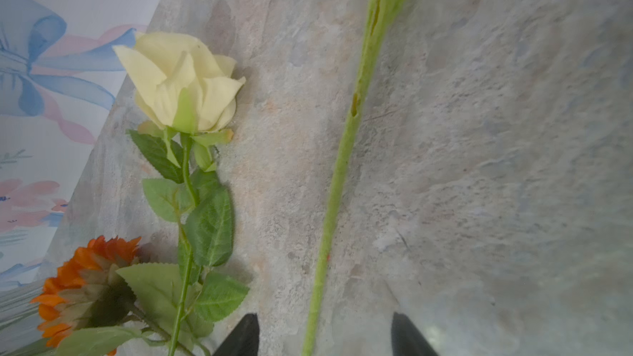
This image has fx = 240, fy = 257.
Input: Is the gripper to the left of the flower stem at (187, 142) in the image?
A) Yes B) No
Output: B
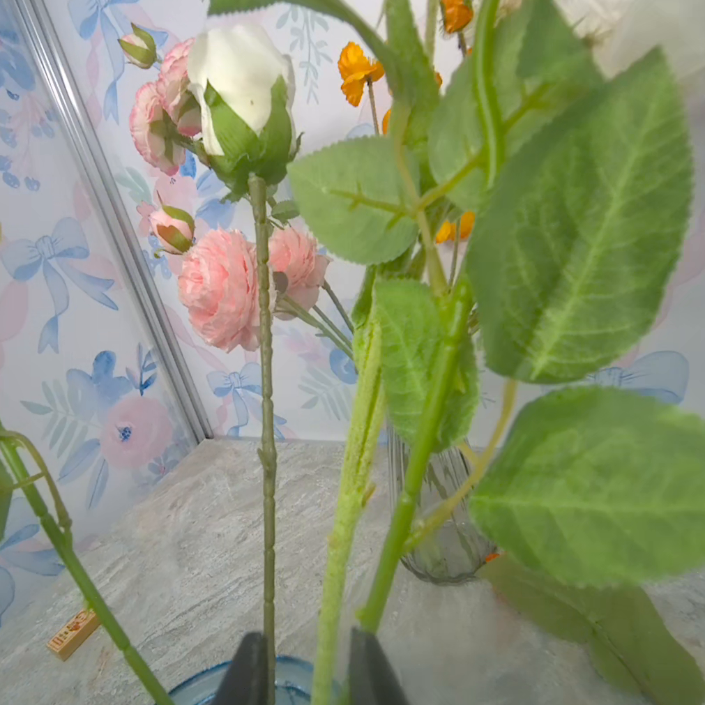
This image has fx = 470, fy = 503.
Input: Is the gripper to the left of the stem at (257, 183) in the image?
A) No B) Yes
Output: A
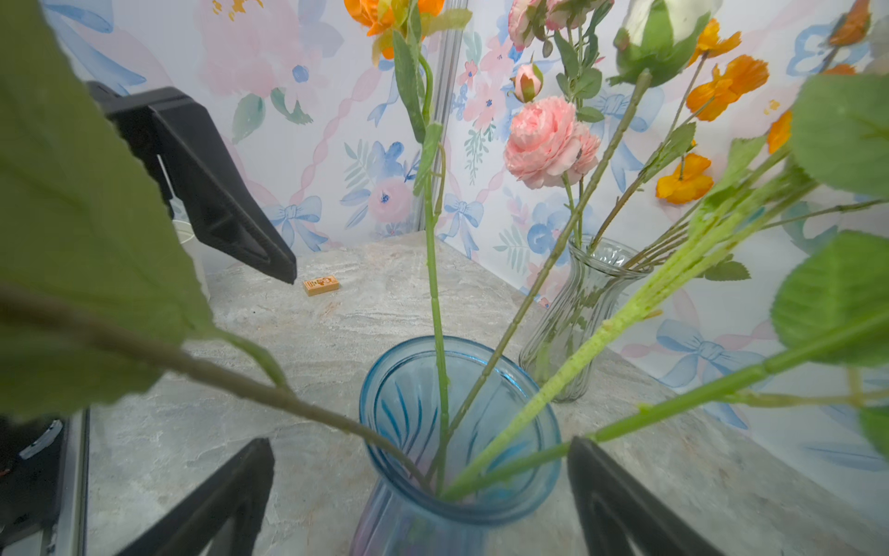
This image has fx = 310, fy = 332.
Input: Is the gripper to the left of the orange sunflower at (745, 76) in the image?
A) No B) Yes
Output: B
